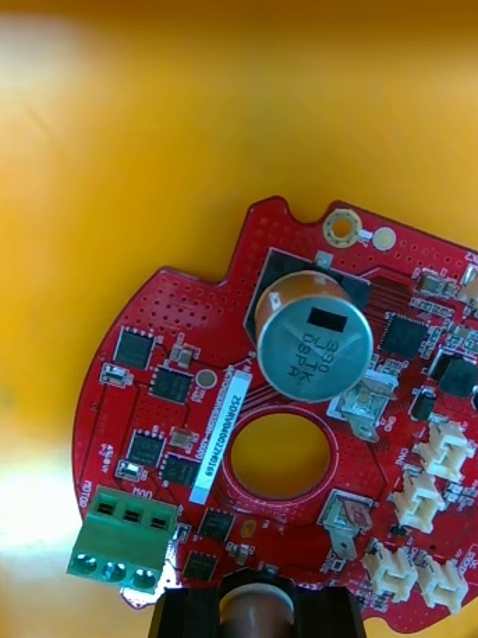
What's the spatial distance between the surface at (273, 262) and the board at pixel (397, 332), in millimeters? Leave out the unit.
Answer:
27
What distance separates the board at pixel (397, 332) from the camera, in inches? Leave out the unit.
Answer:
3.9
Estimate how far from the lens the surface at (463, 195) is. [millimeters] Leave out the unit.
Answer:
95
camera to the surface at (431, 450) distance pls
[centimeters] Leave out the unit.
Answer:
10.5
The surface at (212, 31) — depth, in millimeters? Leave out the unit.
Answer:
80
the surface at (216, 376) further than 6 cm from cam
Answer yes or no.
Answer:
yes
